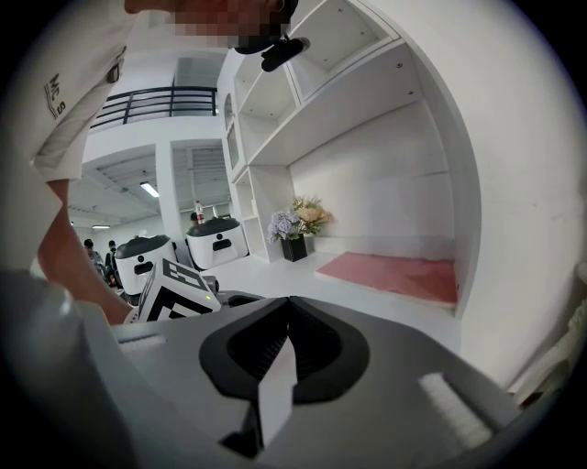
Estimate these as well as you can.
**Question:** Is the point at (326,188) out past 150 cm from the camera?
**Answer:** no

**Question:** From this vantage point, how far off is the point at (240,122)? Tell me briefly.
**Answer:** It's 57.8 cm away.

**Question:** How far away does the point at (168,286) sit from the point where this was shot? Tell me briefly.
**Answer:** The camera is 9.2 cm from the point at (168,286).

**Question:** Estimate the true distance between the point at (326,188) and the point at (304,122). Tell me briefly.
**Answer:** Estimated: 30.2 cm.

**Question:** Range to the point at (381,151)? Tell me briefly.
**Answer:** The depth is 38.3 cm.

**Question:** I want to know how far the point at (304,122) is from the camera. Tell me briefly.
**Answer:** About 36.2 cm from the camera.

